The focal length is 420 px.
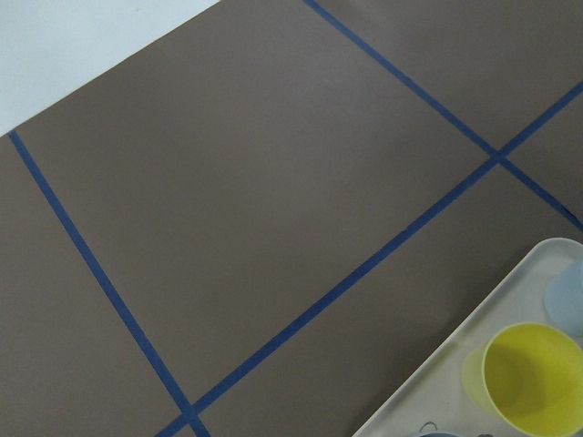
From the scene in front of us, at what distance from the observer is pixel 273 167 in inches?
18.34

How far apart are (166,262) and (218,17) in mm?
333

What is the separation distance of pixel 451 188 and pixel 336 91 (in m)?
0.17

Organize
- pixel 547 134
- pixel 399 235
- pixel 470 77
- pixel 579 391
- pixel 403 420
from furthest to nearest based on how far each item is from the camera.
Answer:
1. pixel 470 77
2. pixel 547 134
3. pixel 399 235
4. pixel 403 420
5. pixel 579 391

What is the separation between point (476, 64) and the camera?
49.8 cm

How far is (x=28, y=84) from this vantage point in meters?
0.66

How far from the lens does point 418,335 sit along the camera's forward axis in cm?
39.1

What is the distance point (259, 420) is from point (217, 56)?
41.7cm

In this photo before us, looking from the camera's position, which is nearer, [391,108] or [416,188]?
[416,188]

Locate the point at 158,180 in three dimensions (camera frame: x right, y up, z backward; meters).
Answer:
(-0.149, 0.045, -0.470)

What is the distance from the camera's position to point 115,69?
0.54 meters

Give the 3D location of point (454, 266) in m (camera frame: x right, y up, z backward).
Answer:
(0.158, -0.044, -0.412)

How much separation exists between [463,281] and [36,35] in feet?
2.48

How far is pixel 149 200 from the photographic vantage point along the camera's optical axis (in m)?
0.46

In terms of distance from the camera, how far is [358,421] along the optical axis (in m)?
0.37

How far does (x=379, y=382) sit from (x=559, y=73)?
1.329ft

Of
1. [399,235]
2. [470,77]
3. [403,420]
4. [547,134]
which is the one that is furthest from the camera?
[470,77]

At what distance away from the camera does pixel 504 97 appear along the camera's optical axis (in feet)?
1.57

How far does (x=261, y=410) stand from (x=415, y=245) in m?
0.21

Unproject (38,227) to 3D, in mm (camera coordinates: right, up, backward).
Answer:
(-275, -7, -459)

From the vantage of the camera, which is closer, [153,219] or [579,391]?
[579,391]

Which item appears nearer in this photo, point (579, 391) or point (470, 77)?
point (579, 391)

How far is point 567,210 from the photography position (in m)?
0.42
